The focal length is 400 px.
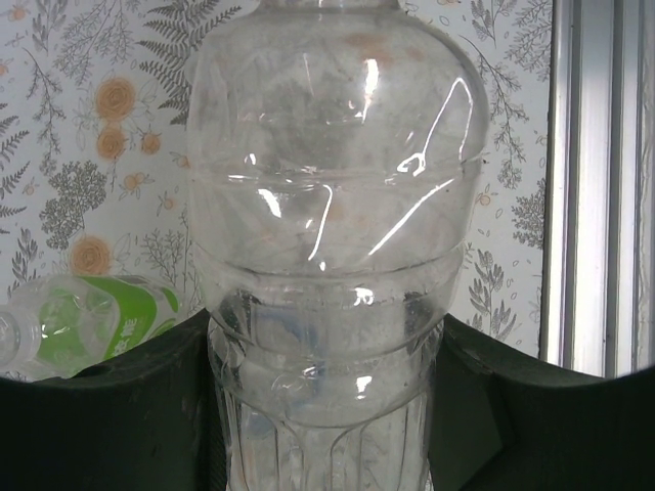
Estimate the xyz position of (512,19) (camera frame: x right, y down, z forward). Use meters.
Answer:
(0.151, -0.181, 0.318)

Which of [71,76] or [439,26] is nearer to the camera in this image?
[439,26]

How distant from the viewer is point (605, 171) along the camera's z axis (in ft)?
0.986

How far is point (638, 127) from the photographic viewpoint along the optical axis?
0.299 metres

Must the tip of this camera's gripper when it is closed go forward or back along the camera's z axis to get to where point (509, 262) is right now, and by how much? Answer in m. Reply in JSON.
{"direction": "forward", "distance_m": 0.157}

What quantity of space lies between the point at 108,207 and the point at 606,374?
16.78 inches

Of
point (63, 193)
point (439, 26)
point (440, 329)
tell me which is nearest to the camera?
point (440, 329)

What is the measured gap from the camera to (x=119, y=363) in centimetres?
8.2

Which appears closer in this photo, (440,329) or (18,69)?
(440,329)

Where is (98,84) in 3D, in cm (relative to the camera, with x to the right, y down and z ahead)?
(-20.8, -15.0, 36.7)

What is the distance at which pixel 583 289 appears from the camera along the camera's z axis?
297 mm

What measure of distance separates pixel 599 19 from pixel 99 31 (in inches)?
16.88

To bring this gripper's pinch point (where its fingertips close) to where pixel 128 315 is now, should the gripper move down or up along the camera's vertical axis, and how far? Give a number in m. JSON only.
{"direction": "down", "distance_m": 0.025}

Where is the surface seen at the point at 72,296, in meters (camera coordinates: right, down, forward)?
(-0.146, 0.029, 0.231)

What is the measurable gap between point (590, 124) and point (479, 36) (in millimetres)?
110

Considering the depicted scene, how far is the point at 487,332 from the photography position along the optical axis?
305 mm

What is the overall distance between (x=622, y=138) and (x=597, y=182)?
3.8 cm

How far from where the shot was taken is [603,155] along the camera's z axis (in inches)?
11.88

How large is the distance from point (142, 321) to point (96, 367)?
0.209m

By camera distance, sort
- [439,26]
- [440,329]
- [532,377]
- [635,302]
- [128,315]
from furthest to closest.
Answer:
[439,26] → [635,302] → [128,315] → [440,329] → [532,377]

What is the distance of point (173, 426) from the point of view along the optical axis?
0.268 ft

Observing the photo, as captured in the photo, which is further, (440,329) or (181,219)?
(181,219)

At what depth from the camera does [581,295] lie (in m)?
0.297

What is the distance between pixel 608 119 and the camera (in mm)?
303

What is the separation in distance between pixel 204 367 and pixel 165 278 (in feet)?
0.876

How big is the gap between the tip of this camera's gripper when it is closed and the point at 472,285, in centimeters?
19.6

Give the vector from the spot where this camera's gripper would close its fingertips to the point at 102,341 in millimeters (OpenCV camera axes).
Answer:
(-132, 38, 87)
